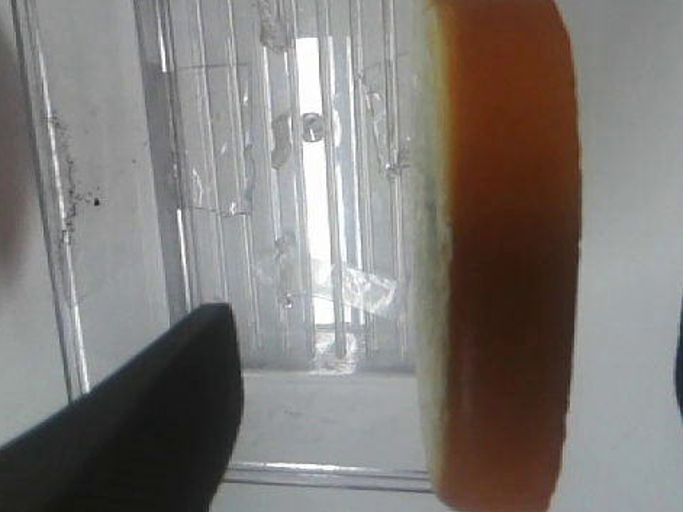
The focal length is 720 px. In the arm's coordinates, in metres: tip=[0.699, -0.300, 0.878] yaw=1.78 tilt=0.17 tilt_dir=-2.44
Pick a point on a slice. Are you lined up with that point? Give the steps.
Slice: pixel (495, 190)
Where the gripper would land: (447, 344)
Offset right in the image: about 0.008 m
Offset up in the image: about 0.027 m
Image right, in the arm's axes = (cos(yaw), sin(yaw)) = (cos(1.78), sin(1.78)) = (-0.208, 0.978)
Image up, in the arm's axes = (-sin(yaw), cos(yaw)) = (-0.978, -0.208)
Move = offset right * image right + offset up * image up = 0.008 * (-0.208, 0.978) + 0.027 * (-0.978, -0.208) = (-0.028, 0.002) m
New position = tip + move = (0.699, -0.300) + (-0.028, 0.002) = (0.671, -0.298) m
Length of the move = sqrt((-0.028)^2 + 0.002^2) = 0.028 m
Lined up (within 0.02 m)? 0.028 >= 0.02, so no
